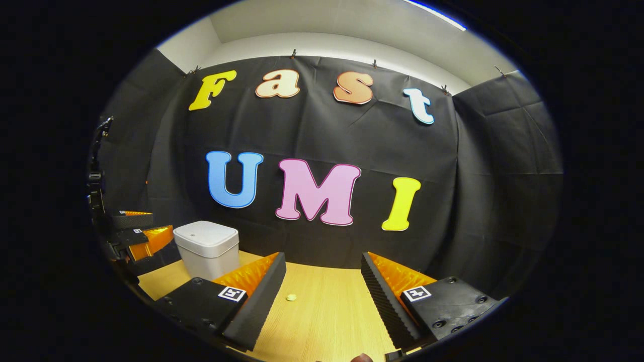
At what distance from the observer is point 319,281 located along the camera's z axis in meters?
0.677

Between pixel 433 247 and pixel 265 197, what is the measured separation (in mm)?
1165

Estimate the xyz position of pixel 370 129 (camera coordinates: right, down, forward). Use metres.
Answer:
(0.237, -0.322, 0.761)

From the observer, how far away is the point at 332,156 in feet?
2.500

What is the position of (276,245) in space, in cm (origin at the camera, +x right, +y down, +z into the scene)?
(-26.7, 38.3, 83.8)

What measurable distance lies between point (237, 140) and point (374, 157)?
0.706 meters

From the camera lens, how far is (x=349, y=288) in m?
0.633

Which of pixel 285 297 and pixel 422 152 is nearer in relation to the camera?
pixel 285 297

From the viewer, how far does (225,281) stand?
0.251 feet

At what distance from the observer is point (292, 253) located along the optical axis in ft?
2.782

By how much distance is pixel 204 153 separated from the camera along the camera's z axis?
71.9cm

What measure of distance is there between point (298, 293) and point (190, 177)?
93.6 centimetres

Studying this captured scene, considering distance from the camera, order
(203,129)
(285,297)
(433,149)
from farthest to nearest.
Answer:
1. (433,149)
2. (203,129)
3. (285,297)

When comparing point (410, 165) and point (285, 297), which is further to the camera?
point (410, 165)

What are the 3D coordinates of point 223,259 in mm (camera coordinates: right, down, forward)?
(-365, 306, 454)

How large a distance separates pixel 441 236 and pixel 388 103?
1.038 meters

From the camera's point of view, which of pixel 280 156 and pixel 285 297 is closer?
pixel 285 297

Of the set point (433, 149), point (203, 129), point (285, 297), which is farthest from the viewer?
point (433, 149)

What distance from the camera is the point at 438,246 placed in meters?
0.876

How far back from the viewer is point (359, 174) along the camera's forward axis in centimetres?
77.4

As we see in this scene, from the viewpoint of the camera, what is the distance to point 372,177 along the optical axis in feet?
2.579

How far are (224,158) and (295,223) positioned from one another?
550mm

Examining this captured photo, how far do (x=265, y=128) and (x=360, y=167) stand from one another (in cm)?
52.0
